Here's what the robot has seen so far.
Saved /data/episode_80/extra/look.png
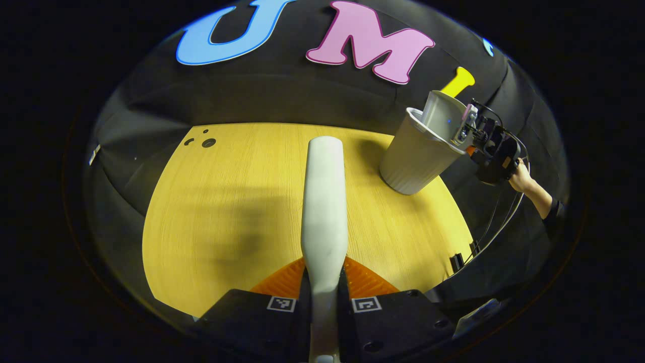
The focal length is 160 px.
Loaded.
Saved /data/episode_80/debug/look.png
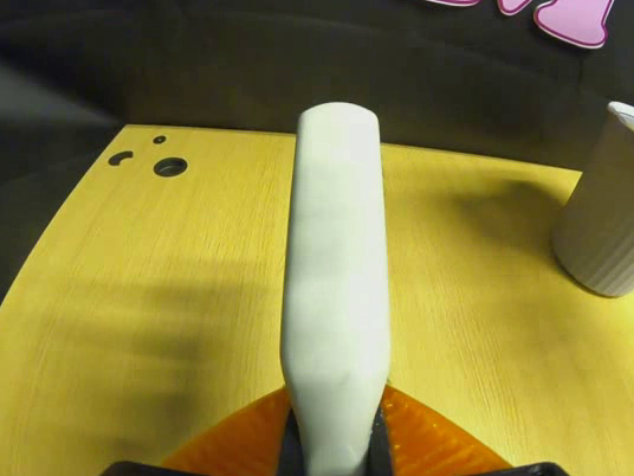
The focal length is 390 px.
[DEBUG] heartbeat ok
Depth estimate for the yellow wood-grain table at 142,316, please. 14.2 inches from the camera.
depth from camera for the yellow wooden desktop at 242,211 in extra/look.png It's about 13.7 inches away.
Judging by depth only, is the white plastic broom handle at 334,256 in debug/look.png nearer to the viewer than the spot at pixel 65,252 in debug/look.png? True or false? true
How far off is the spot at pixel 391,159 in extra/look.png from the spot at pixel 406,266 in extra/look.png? My estimate is 14.0 inches.
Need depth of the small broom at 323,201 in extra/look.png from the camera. 4.6 inches from the camera.
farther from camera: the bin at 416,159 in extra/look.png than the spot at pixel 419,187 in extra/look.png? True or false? false
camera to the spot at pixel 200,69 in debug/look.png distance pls About 20.3 inches from the camera.
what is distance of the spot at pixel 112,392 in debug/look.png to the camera About 11.6 inches.
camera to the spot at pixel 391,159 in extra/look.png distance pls It's 18.2 inches away.
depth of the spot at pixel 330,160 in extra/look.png Somewhere near 5.3 inches.
